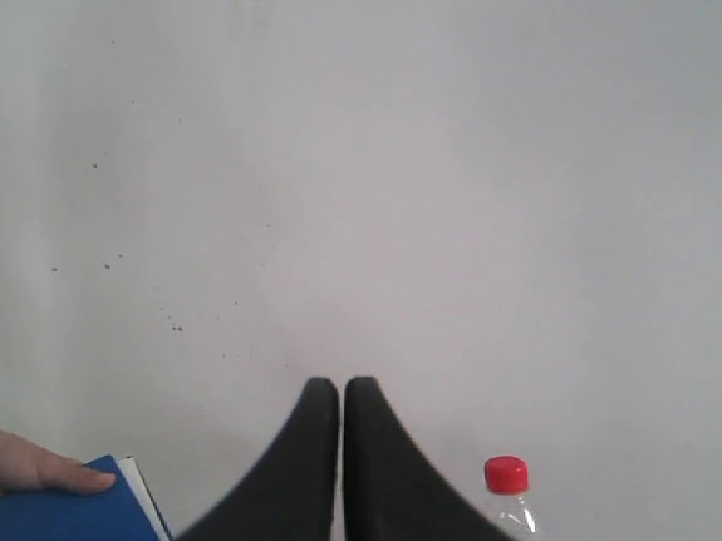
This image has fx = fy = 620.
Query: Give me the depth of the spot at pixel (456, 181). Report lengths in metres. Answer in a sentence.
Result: Relative to the camera, the spot at pixel (456, 181) sits at a depth of 0.642 m.
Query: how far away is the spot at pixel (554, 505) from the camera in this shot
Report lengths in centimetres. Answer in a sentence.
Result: The camera sees the spot at pixel (554, 505) at a depth of 66.7 cm.
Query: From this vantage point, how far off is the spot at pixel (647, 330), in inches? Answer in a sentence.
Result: The camera sees the spot at pixel (647, 330) at a depth of 24.1 in.
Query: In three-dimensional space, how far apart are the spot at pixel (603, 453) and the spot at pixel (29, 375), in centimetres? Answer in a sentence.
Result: In the real scene, the spot at pixel (603, 453) and the spot at pixel (29, 375) are separated by 72.3 cm, point to point.
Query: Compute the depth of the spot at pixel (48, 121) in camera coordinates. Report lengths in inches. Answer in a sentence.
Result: The distance from the camera to the spot at pixel (48, 121) is 30.9 in.
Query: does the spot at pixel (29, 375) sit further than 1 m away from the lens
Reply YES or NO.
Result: NO
